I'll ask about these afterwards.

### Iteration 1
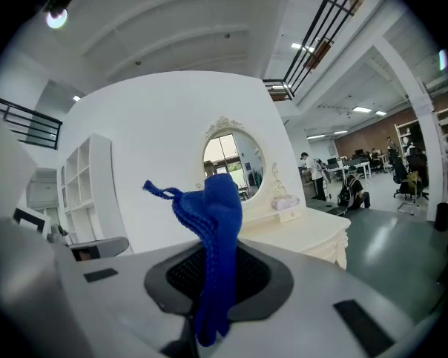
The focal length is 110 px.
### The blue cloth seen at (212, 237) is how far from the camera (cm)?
8.3

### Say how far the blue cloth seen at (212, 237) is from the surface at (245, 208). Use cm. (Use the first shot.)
72.3

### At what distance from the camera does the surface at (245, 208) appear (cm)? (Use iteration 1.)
77.0


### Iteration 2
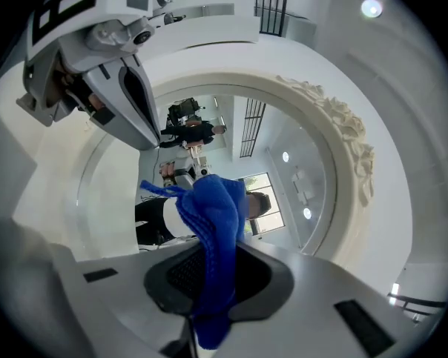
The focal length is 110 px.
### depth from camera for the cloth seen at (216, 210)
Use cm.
9.1

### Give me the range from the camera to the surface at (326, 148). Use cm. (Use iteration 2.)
15.5

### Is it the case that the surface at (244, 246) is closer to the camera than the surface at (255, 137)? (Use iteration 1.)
yes

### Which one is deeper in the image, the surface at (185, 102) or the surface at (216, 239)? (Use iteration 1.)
surface at (185, 102)

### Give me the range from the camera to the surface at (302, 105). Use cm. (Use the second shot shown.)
17.6

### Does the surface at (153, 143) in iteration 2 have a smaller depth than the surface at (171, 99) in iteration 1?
yes

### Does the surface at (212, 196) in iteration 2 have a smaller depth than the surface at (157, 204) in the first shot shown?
yes

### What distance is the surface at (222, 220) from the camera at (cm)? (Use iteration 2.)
8.7

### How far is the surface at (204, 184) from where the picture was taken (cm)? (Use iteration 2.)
9.7

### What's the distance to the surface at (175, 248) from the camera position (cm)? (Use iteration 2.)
7.5

